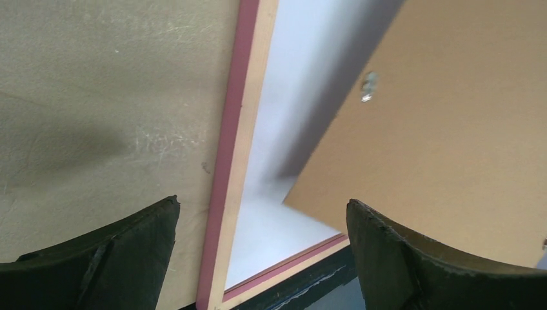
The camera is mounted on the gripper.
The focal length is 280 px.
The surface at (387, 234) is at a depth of 9.4 centimetres.
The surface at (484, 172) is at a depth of 25.6 centimetres.
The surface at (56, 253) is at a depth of 7.4 centimetres.
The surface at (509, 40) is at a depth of 22.6 centimetres.
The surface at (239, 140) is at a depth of 20.0 centimetres.
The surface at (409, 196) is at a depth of 25.1 centimetres.
